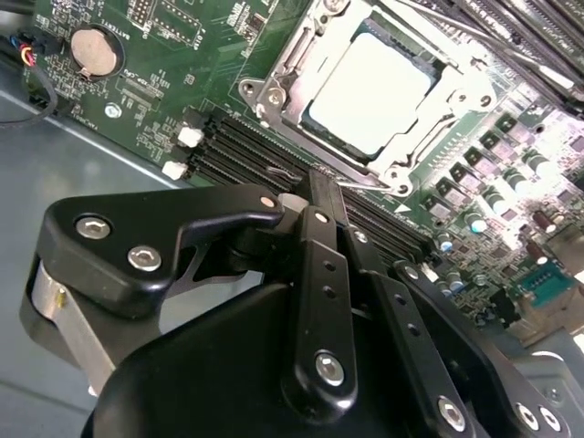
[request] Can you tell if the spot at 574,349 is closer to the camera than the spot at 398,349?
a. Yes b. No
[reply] b
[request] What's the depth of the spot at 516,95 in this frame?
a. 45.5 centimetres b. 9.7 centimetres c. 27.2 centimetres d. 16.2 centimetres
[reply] d
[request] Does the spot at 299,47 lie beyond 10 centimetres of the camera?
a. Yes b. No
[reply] a
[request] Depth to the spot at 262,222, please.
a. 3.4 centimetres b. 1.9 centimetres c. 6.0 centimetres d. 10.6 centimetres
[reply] d
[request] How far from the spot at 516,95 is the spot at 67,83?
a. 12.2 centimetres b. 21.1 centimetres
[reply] b
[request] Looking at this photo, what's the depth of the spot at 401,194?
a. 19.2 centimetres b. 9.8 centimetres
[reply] a
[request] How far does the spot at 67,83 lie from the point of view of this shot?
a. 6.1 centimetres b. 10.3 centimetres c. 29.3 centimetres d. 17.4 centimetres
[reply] d
